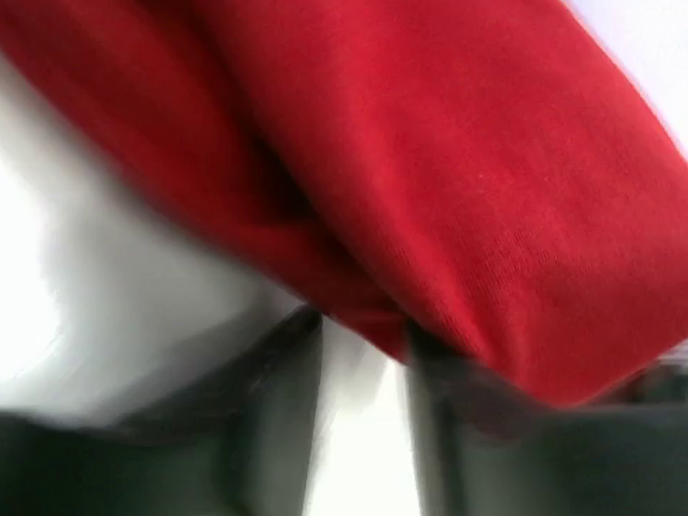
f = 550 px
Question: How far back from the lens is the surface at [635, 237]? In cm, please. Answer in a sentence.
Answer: Measured from the camera, the surface at [635, 237] is 13.4 cm away.

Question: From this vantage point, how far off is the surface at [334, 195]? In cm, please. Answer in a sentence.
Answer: Measured from the camera, the surface at [334, 195] is 10.9 cm away.

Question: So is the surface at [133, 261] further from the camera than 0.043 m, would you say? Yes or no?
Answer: Yes

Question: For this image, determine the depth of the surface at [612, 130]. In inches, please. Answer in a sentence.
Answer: The distance between the lens and the surface at [612, 130] is 5.4 in.

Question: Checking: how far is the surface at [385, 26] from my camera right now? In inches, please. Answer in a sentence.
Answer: The surface at [385, 26] appears at a camera distance of 4.8 in.

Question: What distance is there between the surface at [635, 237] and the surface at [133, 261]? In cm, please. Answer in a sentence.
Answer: A straight line from the surface at [635, 237] to the surface at [133, 261] would be 11.7 cm long.

